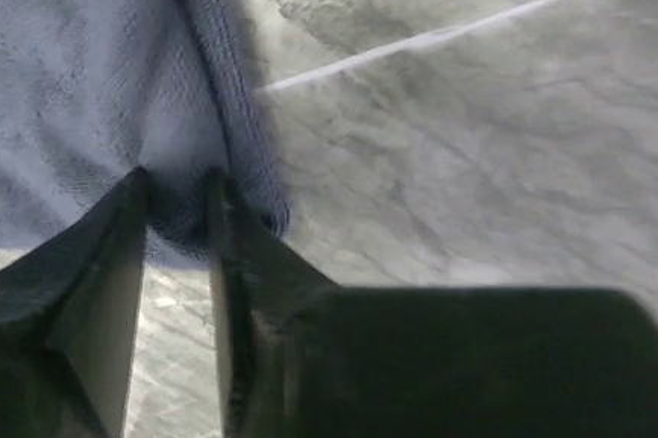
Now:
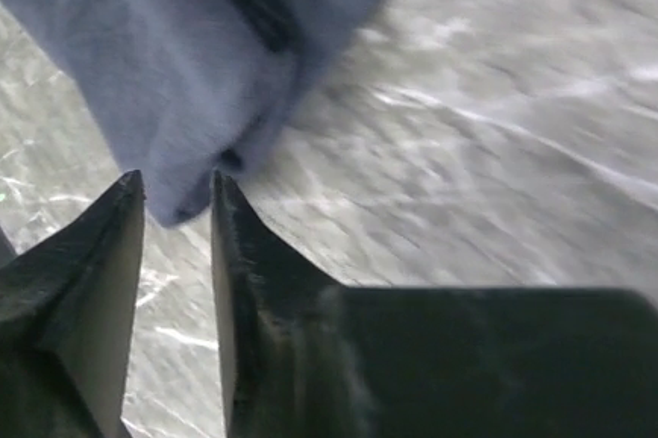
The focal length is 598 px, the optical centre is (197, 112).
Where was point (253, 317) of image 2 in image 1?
on the gripper
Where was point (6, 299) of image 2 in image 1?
on the gripper
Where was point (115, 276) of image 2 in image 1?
on the gripper
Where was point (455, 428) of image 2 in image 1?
on the gripper
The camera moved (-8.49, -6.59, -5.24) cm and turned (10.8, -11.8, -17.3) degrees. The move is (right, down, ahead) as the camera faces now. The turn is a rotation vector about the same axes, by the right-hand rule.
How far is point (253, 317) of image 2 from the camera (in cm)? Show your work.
Same point in image 1: it moves with the camera, so can't triangulate
Depth ≈ 6.4 cm
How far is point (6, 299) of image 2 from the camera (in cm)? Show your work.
Same point in image 1: it moves with the camera, so can't triangulate
Depth ≈ 7.3 cm
